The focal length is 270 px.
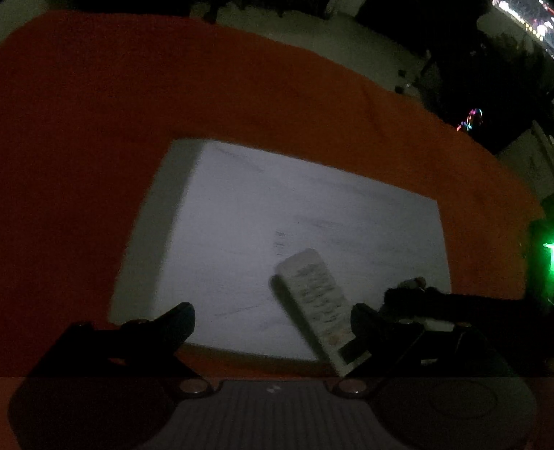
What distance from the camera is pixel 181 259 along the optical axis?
10.12 inches

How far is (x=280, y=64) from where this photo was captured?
0.454m

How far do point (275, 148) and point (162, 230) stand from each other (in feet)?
0.593

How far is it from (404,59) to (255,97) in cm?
228.5

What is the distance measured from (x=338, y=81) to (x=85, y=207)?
1.592 ft

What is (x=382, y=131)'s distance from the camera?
0.443 metres

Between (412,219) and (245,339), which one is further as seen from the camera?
(412,219)

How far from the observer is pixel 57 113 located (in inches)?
11.53

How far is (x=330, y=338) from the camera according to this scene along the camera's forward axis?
0.236 meters

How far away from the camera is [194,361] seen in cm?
21.9

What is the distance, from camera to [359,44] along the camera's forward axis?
1.788 m

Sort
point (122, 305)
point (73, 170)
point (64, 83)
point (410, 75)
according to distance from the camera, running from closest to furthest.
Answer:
point (122, 305)
point (73, 170)
point (64, 83)
point (410, 75)

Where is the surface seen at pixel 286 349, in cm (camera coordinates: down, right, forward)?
(11.9, 0.9, 24.3)

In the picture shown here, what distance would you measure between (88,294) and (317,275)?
0.232 m

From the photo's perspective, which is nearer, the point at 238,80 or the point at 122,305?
the point at 122,305

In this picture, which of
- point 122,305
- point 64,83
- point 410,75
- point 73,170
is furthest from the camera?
point 410,75

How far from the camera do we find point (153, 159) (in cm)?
30.1

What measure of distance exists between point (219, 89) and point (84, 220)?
0.895ft

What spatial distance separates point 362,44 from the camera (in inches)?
71.19

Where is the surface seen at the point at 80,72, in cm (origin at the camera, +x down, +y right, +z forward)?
(-28.7, -35.1, 33.9)

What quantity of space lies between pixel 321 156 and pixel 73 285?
0.346 meters

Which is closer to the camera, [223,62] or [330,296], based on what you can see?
[330,296]

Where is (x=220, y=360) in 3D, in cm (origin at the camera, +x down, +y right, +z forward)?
(12.4, -5.2, 22.6)
